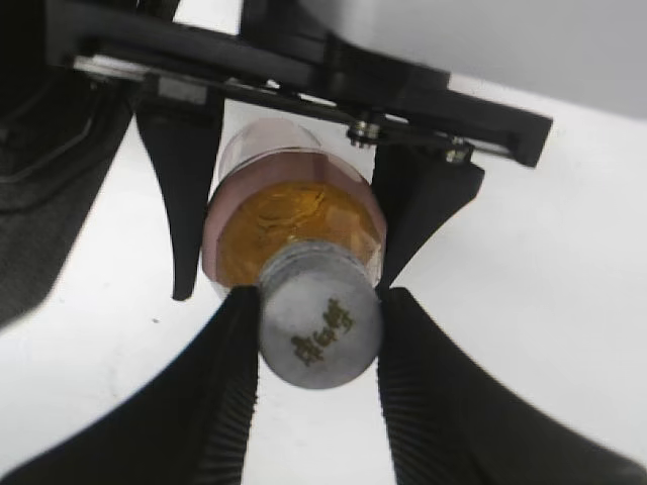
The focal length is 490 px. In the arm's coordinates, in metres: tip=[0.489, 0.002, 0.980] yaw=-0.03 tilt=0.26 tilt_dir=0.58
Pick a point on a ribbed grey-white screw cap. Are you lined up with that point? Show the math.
Ribbed grey-white screw cap: pixel (320, 323)
Where the gripper would land: (321, 327)
Offset right in the image ≈ -0.002 m
Offset up in the image ≈ 0.007 m
Image right, in the arm's axes = (cos(yaw), sin(yaw)) = (cos(-0.03), sin(-0.03)) = (1.000, -0.030)
Image up, in the arm's axes = (-sin(yaw), cos(yaw)) = (0.030, 1.000)
Move = offset right * image right + offset up * image up = -0.002 * (1.000, -0.030) + 0.007 * (0.030, 1.000) = (-0.002, 0.007) m
New position = tip + move = (0.489, 0.002) + (-0.002, 0.007) = (0.487, 0.009) m
Distance to move = sqrt((-0.002)^2 + 0.007^2) = 0.007 m
Lined up (within 0.02 m)? 0.007 < 0.02, so yes
